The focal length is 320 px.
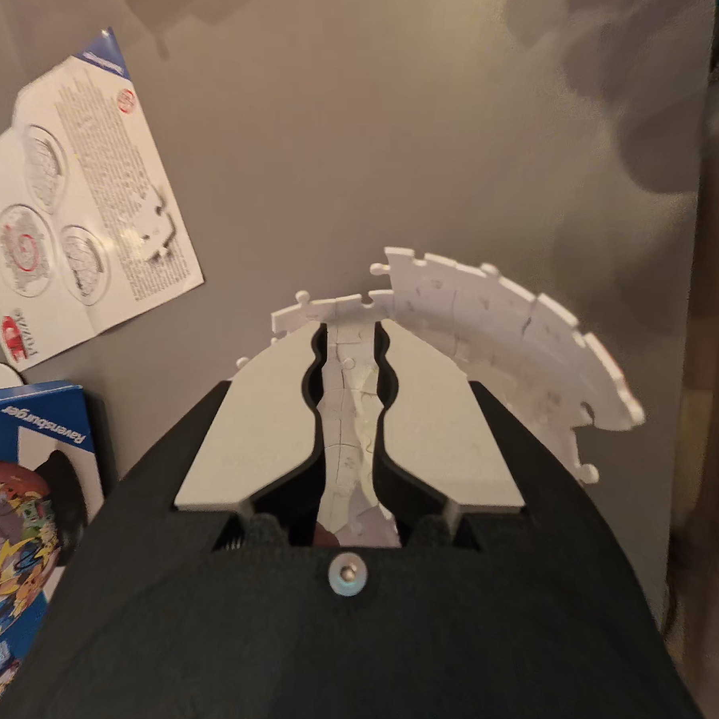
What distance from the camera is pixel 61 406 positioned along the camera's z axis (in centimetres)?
20.4

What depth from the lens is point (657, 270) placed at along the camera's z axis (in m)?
0.126

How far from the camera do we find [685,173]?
11.8 cm

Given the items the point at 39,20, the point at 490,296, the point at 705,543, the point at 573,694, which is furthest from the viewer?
the point at 39,20

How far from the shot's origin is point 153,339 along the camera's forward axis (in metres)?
0.205

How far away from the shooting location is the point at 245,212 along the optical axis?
0.170 meters

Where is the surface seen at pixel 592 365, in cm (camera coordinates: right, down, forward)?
(7.2, 0.2, 10.2)

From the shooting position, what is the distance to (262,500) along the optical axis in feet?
0.210

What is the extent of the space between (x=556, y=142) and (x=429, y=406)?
0.121 m

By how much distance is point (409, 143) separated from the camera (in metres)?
0.141

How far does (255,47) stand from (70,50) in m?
0.129

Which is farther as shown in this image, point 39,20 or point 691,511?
point 39,20

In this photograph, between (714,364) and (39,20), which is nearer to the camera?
(714,364)

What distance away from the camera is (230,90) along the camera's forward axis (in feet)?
0.522

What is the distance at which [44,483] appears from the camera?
20.0 cm

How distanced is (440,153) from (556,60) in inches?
1.95

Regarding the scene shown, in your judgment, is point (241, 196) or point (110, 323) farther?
point (110, 323)

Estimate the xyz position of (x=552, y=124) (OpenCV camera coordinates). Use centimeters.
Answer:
(7.5, -9.2, 12.6)

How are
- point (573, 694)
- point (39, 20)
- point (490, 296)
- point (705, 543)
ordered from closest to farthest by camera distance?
point (573, 694), point (490, 296), point (705, 543), point (39, 20)

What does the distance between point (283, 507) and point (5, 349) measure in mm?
326

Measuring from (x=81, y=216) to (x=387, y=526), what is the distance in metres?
0.267

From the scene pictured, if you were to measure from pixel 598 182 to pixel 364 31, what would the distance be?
0.118 meters

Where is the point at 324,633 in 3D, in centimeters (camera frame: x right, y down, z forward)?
(-0.5, 3.7, 4.4)
